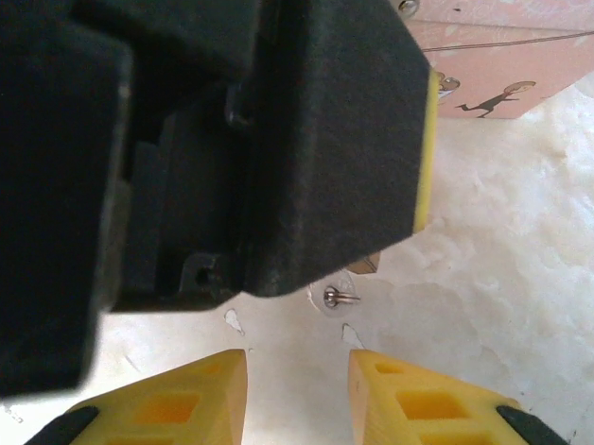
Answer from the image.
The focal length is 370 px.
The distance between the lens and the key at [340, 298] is 16.6 cm.
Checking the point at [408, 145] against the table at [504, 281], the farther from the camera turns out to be the table at [504, 281].
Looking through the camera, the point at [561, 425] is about 17.4 cm away.
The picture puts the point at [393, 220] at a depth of 7.3 cm.
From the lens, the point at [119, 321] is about 14.8 cm away.
